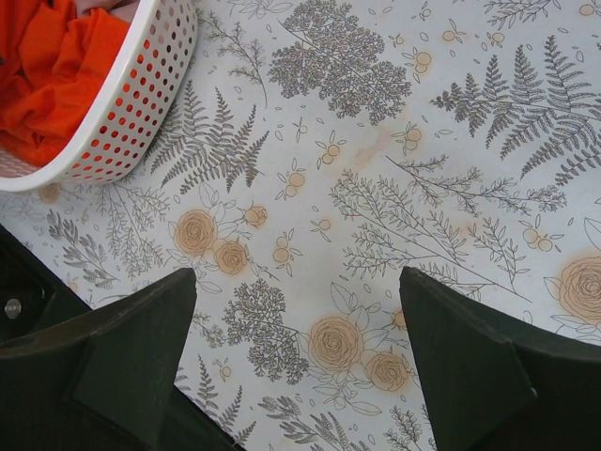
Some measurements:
Distance from the fingertips to the orange cloth seen at x=57, y=55: 11.3in.
In the pointing direction, the distance still to close between the jaws and the white basket seen at x=117, y=129 is 5.9in.
Moving straight along its axis, the tool tip reaches the level of the floral cloth seen at x=341, y=145 after 6.0in.
Compared with the jaws, the white basket seen at x=117, y=129 is off to the left.
